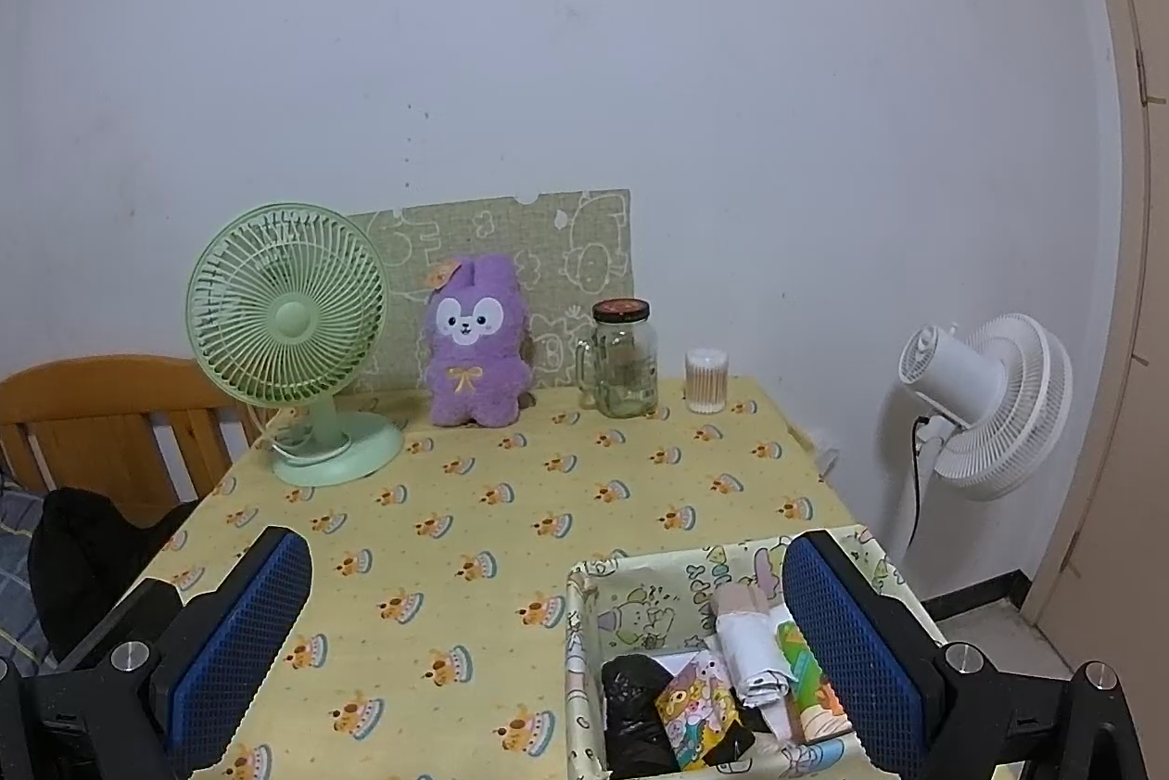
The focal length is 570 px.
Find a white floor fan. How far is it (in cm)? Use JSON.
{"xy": [986, 402], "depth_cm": 63.2}
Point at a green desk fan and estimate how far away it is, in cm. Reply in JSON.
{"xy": [291, 326], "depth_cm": 51.5}
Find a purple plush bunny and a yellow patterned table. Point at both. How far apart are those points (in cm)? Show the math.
Purple plush bunny: pixel (476, 344), depth ≈ 71.4 cm
Yellow patterned table: pixel (456, 568), depth ≈ 47.8 cm
Gap across the image ≈ 20.6 cm
Depth gap = 71.4 - 47.8 = 23.6 cm
Distance = √(gap across the image² + depth gap²) = √(20.6² + 23.6²) = 31.3 cm
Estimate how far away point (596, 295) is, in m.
0.80
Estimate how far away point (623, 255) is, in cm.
77.8
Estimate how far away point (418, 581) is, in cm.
46.1
